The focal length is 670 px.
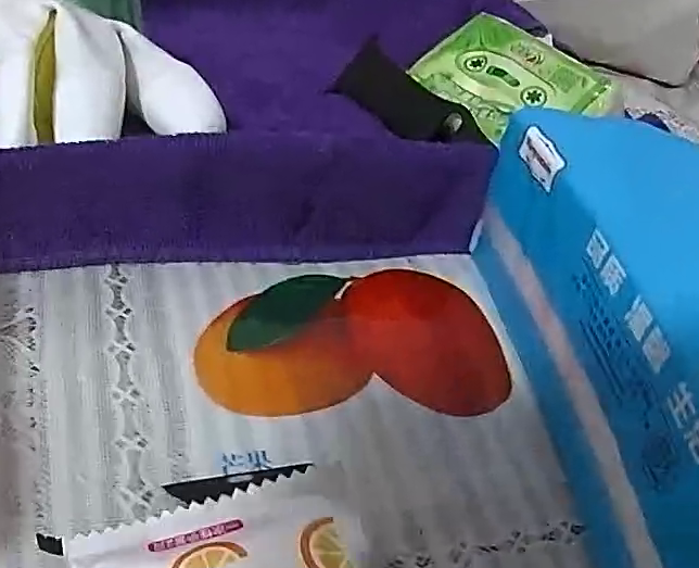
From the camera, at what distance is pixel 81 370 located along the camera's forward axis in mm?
152

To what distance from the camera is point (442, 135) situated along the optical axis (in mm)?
238

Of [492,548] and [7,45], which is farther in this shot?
[7,45]

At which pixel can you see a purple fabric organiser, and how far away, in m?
(181, 189), 0.173 m

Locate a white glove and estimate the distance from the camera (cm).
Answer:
(32, 25), 18.4 cm

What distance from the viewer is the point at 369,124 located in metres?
0.26

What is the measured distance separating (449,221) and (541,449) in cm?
7.3

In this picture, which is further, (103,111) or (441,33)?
(441,33)

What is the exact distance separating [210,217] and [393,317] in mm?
57

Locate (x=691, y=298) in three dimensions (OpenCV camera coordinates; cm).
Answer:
(6.9, -0.1, 12.3)

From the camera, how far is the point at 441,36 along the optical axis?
1.102 ft

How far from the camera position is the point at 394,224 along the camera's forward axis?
0.642 feet

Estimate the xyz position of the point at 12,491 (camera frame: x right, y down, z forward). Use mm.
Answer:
(-72, 43, 125)

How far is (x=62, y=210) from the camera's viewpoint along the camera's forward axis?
16.7cm

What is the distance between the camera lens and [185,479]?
0.14 metres

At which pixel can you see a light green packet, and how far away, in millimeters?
(507, 68), 238 millimeters

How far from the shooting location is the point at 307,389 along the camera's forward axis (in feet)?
0.53

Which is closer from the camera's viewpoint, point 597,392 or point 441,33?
point 597,392

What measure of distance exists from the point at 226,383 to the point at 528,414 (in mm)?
78

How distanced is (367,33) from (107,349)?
0.788 feet
